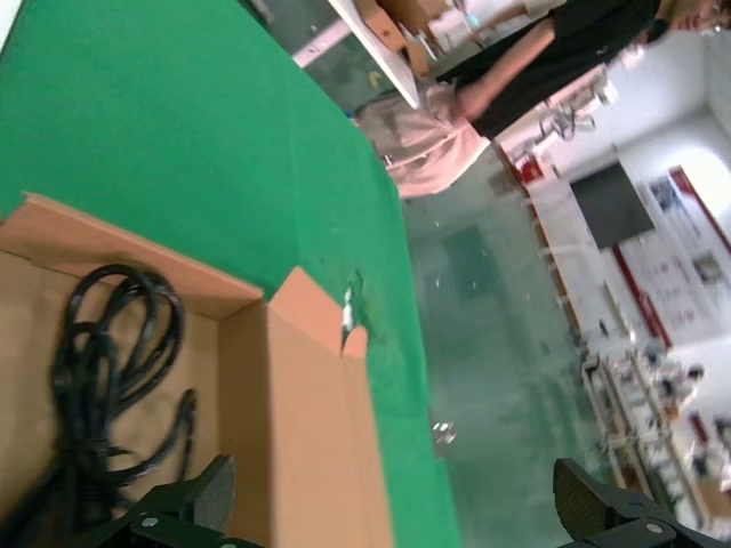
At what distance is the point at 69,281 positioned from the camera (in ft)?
0.92

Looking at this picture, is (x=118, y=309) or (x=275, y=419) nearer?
(x=118, y=309)

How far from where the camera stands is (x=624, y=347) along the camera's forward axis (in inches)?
223.53

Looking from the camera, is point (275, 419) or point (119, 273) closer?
point (119, 273)

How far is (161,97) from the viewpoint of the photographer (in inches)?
16.72

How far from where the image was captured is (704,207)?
18.086 feet

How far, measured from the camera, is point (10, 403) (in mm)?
233

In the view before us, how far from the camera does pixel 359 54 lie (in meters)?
3.70

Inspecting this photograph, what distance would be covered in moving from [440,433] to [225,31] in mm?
627

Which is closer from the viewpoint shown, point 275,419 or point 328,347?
point 275,419

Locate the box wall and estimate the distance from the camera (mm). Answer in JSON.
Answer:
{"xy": [303, 399], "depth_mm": 379}

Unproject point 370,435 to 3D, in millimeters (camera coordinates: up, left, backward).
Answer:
(-177, -3, -499)

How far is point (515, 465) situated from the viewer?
10.739ft

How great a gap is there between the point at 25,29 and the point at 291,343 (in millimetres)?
311

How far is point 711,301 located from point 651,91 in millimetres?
2704

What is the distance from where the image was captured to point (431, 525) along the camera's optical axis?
54.5 cm

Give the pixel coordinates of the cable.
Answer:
(103,365)

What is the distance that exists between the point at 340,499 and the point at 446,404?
2414 millimetres

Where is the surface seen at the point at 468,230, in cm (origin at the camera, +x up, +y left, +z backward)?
(47.8, -102.6, -455.7)
